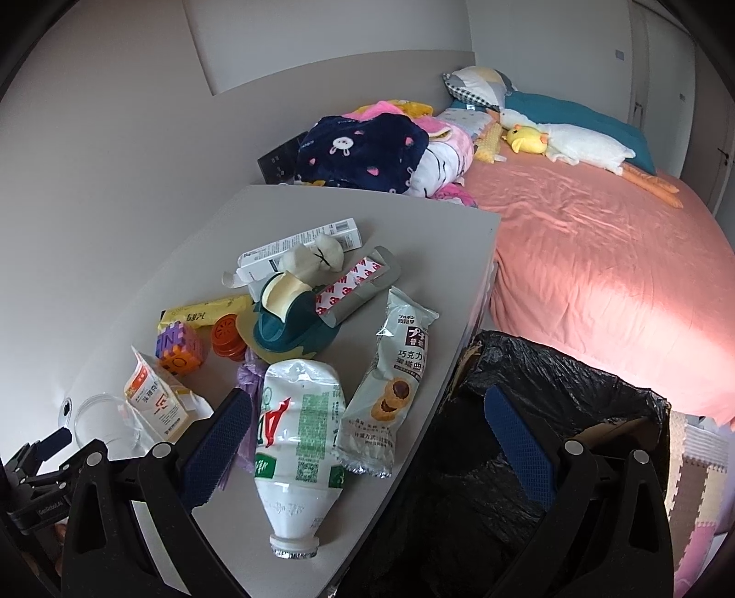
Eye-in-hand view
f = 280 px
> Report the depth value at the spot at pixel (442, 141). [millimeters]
699 millimeters.
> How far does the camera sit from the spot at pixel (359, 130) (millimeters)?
493 millimeters.
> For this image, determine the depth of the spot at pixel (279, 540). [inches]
4.9 inches.
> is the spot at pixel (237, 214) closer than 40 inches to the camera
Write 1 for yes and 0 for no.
1
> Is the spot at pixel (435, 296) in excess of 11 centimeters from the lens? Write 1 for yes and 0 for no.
1
